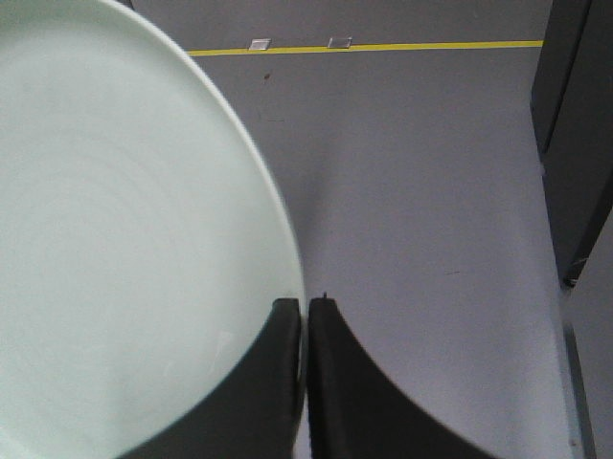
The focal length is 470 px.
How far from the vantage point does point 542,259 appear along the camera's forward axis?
4.587ft

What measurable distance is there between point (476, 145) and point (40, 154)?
1776 mm

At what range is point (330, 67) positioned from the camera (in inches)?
89.64

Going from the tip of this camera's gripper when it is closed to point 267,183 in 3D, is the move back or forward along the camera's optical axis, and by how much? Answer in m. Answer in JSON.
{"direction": "forward", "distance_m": 0.021}

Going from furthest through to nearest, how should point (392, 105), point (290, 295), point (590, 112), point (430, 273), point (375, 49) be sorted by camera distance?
point (375, 49)
point (392, 105)
point (430, 273)
point (590, 112)
point (290, 295)

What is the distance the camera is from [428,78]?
2096 millimetres

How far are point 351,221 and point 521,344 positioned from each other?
2.077ft

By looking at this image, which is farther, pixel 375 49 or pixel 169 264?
pixel 375 49

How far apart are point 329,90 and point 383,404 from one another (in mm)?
2163

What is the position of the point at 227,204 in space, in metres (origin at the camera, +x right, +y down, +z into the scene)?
(-0.024, -0.003, 0.146)

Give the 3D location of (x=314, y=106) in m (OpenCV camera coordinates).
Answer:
(0.042, -0.476, 2.083)

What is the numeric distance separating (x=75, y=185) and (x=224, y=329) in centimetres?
6.9

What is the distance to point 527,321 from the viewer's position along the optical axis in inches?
50.24

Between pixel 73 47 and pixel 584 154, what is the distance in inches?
50.53

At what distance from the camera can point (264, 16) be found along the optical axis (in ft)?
9.033

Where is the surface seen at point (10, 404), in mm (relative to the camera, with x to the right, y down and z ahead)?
(-109, 71, 176)

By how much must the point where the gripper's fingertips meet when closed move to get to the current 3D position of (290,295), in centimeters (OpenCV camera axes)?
(-0.4, -0.5, 2.2)

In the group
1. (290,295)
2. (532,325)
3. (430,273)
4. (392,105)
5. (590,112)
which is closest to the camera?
(290,295)

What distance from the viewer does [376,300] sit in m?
1.385

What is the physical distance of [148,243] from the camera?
0.155m

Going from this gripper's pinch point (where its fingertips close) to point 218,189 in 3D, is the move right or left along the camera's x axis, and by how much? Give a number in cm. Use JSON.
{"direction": "left", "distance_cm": 2.7}

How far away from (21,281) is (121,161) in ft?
0.197

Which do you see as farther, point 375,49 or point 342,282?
point 375,49

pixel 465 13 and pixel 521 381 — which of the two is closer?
pixel 521 381

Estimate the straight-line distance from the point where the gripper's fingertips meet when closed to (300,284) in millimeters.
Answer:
23

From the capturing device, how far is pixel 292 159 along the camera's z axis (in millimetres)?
1868

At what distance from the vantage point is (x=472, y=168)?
168.4cm
